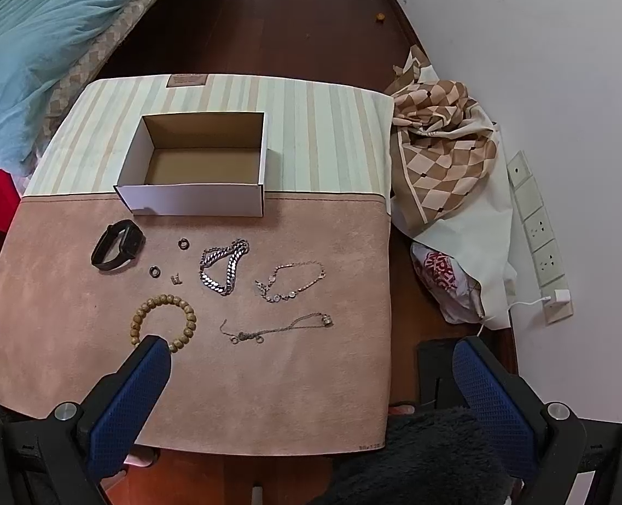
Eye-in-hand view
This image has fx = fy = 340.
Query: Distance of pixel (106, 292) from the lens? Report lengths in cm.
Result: 36.1 centimetres
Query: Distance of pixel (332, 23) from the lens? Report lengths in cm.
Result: 143.9 centimetres
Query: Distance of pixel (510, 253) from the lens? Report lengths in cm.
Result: 79.6 centimetres
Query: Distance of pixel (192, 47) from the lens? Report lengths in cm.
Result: 125.4 centimetres
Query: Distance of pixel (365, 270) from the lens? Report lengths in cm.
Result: 40.9 centimetres
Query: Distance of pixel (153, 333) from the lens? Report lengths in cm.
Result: 34.9 centimetres
